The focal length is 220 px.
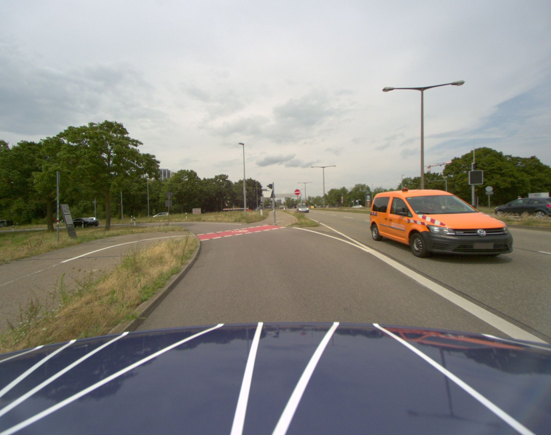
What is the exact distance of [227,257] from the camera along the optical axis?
7736mm

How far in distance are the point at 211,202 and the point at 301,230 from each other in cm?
5924

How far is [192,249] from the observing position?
8557 millimetres

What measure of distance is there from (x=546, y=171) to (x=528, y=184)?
43.2ft

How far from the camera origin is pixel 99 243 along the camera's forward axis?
1103 cm

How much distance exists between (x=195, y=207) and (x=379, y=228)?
7152 cm

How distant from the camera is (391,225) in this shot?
23.9ft

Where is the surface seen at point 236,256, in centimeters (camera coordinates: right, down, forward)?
(-139, 134, 783)

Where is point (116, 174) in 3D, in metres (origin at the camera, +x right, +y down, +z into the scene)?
(-14.27, -3.88, 18.98)

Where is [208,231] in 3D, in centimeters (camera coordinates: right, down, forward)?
(-531, 111, 1735)

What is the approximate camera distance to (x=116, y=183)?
1849 cm

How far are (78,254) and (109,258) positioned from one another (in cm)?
209

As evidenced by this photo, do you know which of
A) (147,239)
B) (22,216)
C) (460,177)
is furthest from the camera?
(22,216)

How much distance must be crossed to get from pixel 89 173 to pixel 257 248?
17.2 metres

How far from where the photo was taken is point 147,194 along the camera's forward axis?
56.7m

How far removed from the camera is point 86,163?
1723 centimetres

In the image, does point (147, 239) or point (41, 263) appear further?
point (147, 239)

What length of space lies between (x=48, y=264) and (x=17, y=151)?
2853 centimetres

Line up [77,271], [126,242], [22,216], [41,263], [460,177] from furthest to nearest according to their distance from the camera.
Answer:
1. [22,216]
2. [460,177]
3. [126,242]
4. [41,263]
5. [77,271]

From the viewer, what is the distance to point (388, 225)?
24.7 feet

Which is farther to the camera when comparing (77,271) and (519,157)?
(519,157)

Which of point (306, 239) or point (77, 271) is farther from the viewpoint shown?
point (306, 239)

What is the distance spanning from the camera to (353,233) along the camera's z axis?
1222 centimetres
